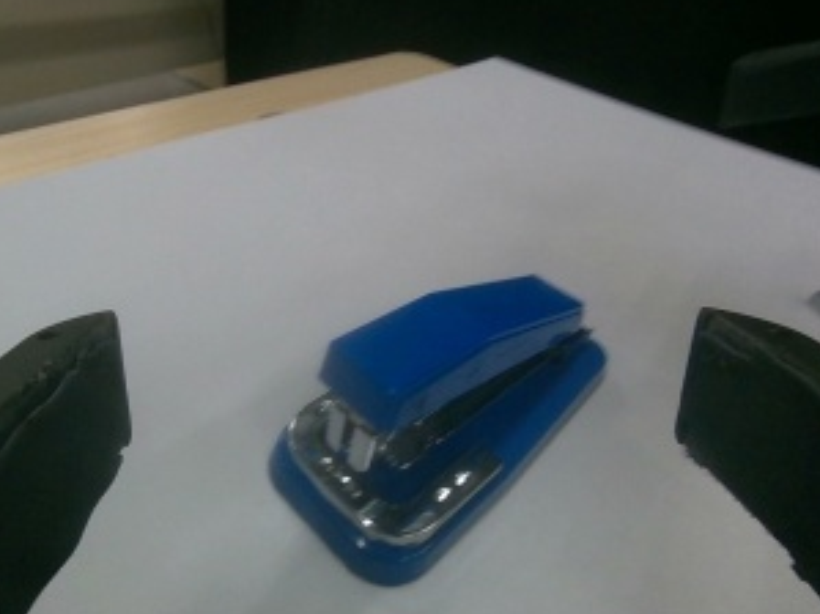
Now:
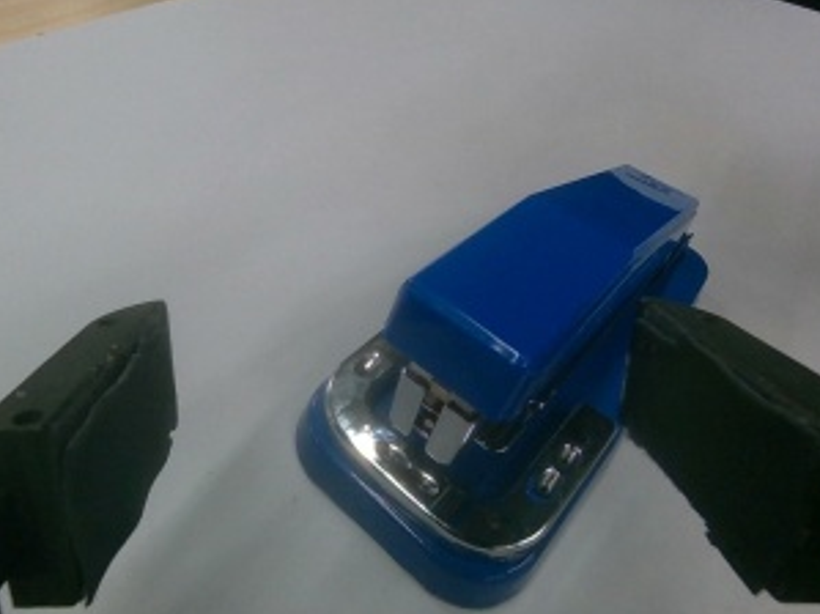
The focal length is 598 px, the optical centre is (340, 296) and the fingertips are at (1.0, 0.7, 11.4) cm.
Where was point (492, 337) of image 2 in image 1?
[377, 376]
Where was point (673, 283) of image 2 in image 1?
[576, 365]
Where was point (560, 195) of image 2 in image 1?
[459, 293]
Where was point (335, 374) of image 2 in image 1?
[298, 414]
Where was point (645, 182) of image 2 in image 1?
[541, 287]
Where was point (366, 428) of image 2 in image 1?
[314, 451]
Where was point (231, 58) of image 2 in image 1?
[254, 180]
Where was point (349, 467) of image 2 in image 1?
[300, 478]
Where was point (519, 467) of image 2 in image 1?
[423, 483]
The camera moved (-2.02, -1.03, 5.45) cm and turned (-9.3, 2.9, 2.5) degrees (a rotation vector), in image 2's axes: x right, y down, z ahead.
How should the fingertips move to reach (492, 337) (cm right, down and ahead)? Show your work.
In image 1: (377, 376)
Lens distortion: small
Corrected for the turn = (377, 376) rotated by (9.3, -2.9, -2.5) degrees = (348, 277)
Shift in x = 348 - 492 = -144 px
Pixels from centre = 348 - 340 = 8 px
Depth = (focal length · move right - pixels from centre · move ahead) / shift = (598 · (-2.02) - 8 · 5.45) / (-144) = (-1207.96 - 43.6) / (-144) = -1251.56 / (-144) = 8.7 cm
Right of the camera = (x - centre x) · depth / focal length = (492 - 340) · 8.7 / 598 = 2.2 cm
Down from the camera = (y - centre y) · depth / focal length = (337 - 296) · 8.7 / 598 = 0.6 cm
Offset = (right, down, depth) - fingertips = (2.2, 0.6, 8.7) - (1.0, 0.7, 11.4) = (1.2, -0.1, -2.7) cm
Between the fingers? maybe
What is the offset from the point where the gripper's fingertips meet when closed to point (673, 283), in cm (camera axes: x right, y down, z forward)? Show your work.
In image 1: (576, 365)
Lens distortion: small
Corrected for the turn = (576, 365) rotated by (9.3, -2.9, -2.5) degrees = (541, 258)
Shift in x = 541 - 673 = -132 px
Pixels from centre = 541 - 340 = 201 px
Depth = (focal length · move right - pixels from centre · move ahead) / shift = (598 · (-2.02) - 201 · 5.45) / (-132) = (-1207.96 - 1095.45) / (-132) = -2303.41 / (-132) = 17.5 cm
Right of the camera = (x - centre x) · depth / focal length = (673 - 340) · 17.5 / 598 = 9.7 cm
Down from the camera = (y - centre y) · depth / focal length = (283 - 296) · 17.5 / 598 = -0.4 cm
Offset = (right, down, depth) - fingertips = (9.7, -0.4, 17.5) - (1.0, 0.7, 11.4) = (8.7, -1.1, 6.1) cm
Between the fingers? no
